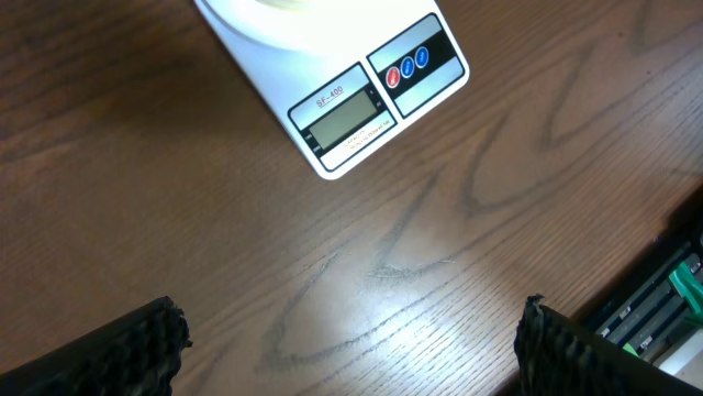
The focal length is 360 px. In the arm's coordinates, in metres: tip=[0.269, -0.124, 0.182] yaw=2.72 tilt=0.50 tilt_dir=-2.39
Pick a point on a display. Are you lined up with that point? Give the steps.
Display: at (337, 122)
Where the gripper would land: (303, 241)
Gap right in the image ~ 0.023 m
Gap up in the image ~ 0.090 m
Image right, in the arm's axes = (cos(yaw), sin(yaw)) = (cos(2.72), sin(2.72)) = (-0.912, 0.409)
Image up, in the arm's axes = (-sin(yaw), cos(yaw)) = (-0.409, -0.912)
Move = gap right * image right + gap up * image up = 0.023 * (-0.912, 0.409) + 0.090 * (-0.409, -0.912) = (-0.058, -0.073) m
Target = tip + move = (0.269, -0.124) + (-0.058, -0.073) = (0.211, -0.197) m
Distance to move = sqrt((-0.058)**2 + (-0.073)**2) = 0.093 m
Lined up (within 0.02 m)? 0.093 >= 0.02, so no
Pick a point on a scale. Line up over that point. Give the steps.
Scale: at (353, 66)
Where the gripper would land: (303, 241)
Gap right in the image ~ 0.033 m
Gap up in the image ~ 0.131 m
Image right, in the arm's axes = (cos(yaw), sin(yaw)) = (cos(2.72), sin(2.72)) = (-0.912, 0.409)
Image up, in the arm's axes = (-sin(yaw), cos(yaw)) = (-0.409, -0.912)
Move = gap right * image right + gap up * image up = 0.033 * (-0.912, 0.409) + 0.131 * (-0.409, -0.912) = (-0.084, -0.106) m
Target = tip + move = (0.269, -0.124) + (-0.084, -0.106) = (0.185, -0.230) m
Distance to move = sqrt((-0.084)**2 + (-0.106)**2) = 0.135 m
Lined up to begin with (within 0.02 m)? 0.135 >= 0.02, so no
